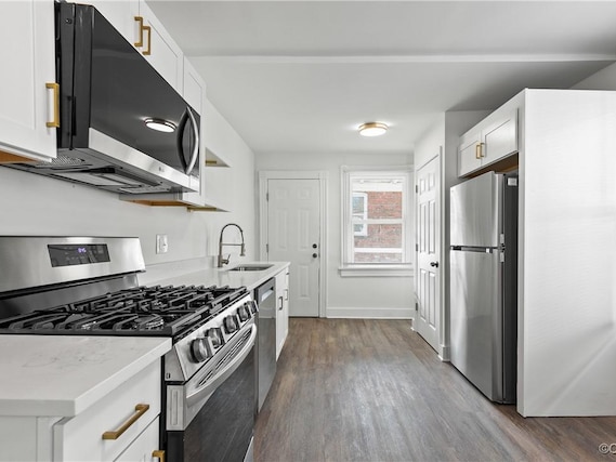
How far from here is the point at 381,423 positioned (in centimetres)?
220

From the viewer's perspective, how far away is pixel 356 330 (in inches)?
175

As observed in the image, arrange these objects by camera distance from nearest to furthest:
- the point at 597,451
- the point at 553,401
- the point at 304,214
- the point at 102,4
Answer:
1. the point at 102,4
2. the point at 597,451
3. the point at 553,401
4. the point at 304,214

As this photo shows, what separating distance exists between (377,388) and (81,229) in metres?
2.16

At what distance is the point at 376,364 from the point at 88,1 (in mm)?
3066

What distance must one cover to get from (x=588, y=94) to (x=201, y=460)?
9.25 feet

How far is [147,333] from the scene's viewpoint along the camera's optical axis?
3.15ft

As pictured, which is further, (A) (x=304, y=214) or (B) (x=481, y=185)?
(A) (x=304, y=214)

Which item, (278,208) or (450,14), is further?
(278,208)

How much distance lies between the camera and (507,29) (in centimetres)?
212

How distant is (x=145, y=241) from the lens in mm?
2142

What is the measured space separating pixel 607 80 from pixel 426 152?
175cm

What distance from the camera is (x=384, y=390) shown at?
2.68 metres

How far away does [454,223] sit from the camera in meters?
3.14

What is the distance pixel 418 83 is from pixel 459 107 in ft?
2.48

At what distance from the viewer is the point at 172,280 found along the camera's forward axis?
7.48ft

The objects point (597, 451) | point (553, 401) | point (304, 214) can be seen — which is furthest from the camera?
point (304, 214)

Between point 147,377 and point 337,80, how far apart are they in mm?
2459

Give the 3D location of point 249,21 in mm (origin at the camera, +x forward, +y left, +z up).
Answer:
(2077, 323, 1165)

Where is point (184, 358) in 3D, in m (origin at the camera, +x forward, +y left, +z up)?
(0.98, 0.32, -0.33)

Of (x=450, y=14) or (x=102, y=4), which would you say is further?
(x=450, y=14)

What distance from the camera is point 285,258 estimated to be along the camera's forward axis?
5229 mm

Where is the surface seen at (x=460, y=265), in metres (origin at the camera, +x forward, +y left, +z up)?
(2.99, -1.25, -0.28)
